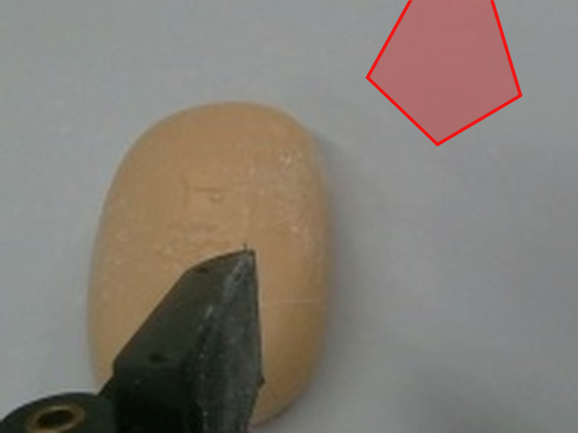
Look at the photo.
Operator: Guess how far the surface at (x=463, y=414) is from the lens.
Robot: 13.7 centimeters
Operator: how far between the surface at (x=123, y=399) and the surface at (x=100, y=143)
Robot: 15.2 centimeters
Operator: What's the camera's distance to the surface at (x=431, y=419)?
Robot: 13.8 centimeters
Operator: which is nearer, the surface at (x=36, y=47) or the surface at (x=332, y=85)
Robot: the surface at (x=332, y=85)
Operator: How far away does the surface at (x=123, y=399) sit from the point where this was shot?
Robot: 7.0 centimeters
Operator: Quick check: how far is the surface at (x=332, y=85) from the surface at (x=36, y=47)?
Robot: 11.2 centimeters
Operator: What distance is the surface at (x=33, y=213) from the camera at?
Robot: 19.9 centimeters
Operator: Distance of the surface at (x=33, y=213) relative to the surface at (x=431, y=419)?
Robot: 13.1 centimeters
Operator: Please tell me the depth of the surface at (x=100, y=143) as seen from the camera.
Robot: 21.0 centimeters
